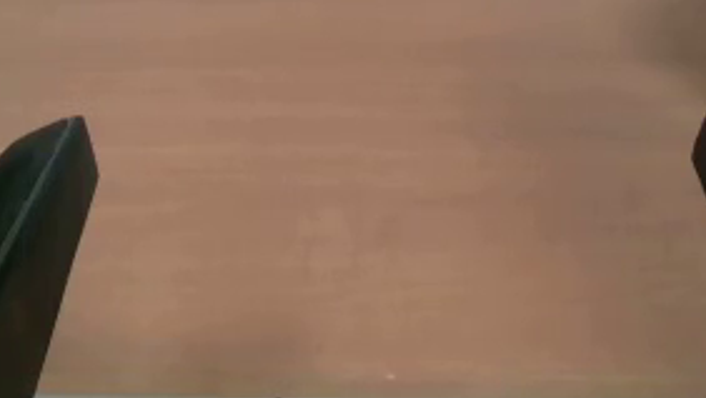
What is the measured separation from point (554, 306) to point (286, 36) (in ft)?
0.917

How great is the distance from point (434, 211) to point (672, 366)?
13.8cm

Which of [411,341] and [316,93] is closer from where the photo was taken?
[411,341]

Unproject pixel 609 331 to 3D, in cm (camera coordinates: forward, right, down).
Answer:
(36.8, 11.6, 6.0)

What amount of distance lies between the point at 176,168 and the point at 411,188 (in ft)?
0.431

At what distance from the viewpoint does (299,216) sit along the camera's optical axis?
1.385ft

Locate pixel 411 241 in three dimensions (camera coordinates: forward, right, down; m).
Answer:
(0.409, 0.030, 0.021)

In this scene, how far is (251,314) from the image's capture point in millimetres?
373

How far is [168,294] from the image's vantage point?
382mm

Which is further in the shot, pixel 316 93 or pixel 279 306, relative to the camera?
pixel 316 93

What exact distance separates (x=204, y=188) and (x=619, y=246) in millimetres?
219

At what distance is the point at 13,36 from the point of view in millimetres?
554

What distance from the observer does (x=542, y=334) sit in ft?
1.204

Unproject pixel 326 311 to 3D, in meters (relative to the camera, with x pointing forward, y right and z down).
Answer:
(0.375, -0.012, 0.052)

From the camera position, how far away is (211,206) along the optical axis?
0.426m

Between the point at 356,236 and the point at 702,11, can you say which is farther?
the point at 702,11

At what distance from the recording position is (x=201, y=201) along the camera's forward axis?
0.429 m

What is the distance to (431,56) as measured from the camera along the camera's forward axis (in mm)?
540

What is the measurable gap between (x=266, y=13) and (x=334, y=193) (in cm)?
20.3

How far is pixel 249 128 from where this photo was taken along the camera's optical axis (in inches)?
18.84

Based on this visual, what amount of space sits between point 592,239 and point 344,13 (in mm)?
263
